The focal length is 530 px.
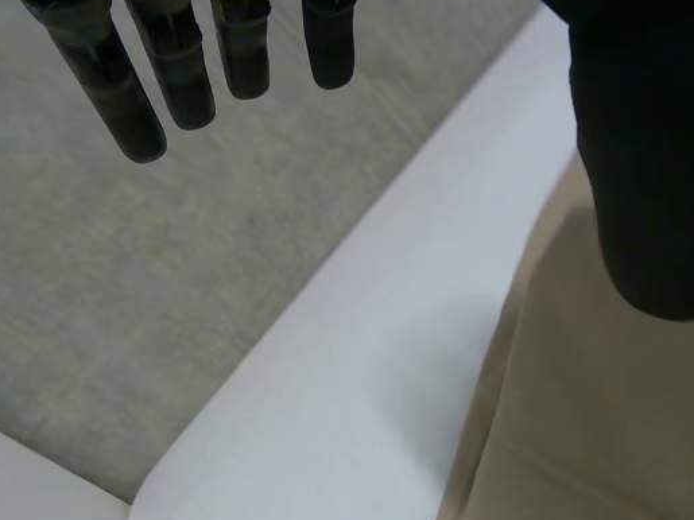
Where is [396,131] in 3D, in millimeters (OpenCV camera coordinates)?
(61, -158, 649)

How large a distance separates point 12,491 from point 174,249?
290mm

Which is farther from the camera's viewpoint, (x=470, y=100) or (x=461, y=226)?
(x=470, y=100)

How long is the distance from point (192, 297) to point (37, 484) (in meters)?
0.253

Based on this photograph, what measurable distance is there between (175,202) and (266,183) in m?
0.105

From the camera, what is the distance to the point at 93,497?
0.594 metres

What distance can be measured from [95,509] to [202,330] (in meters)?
0.227

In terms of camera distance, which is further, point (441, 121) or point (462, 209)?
point (441, 121)

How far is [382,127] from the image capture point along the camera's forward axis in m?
0.643

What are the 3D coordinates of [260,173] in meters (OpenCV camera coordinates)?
(-0.100, -0.101, 0.616)

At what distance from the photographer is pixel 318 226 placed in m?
0.645

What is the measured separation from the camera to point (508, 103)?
556 mm

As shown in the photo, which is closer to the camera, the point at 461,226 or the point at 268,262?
the point at 461,226

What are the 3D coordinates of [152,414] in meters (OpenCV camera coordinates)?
(-0.235, 0.187, 0.635)

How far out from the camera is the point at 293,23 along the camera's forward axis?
595 millimetres

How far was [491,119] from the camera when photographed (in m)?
0.563

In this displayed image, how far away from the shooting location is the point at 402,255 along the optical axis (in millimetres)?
516

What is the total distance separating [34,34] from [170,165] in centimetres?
18.2

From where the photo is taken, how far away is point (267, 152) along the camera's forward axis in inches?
24.16

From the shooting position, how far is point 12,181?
550 millimetres

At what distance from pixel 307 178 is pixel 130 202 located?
0.203 metres
